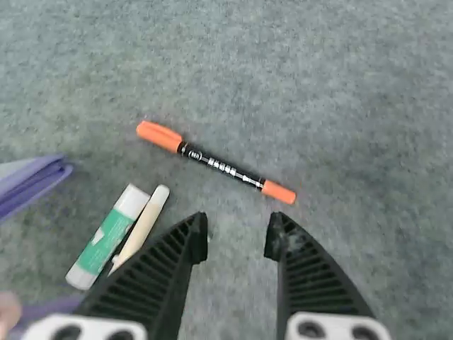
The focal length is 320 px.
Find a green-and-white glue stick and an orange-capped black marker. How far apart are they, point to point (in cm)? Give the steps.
Green-and-white glue stick: pixel (107, 237), depth ≈ 23.3 cm
Orange-capped black marker: pixel (213, 161), depth ≈ 25.2 cm
Gap across the image ≈ 9.4 cm
Depth gap = 25.2 - 23.3 = 1.9 cm
Straight-line distance = sqrt(gap across the image^2 + depth gap^2) = sqrt(9.4^2 + 1.9^2) = 9.6 cm
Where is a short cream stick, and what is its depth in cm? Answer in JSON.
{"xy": [145, 222], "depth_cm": 24.1}
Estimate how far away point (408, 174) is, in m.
0.24
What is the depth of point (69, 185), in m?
0.27
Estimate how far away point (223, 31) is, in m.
0.29
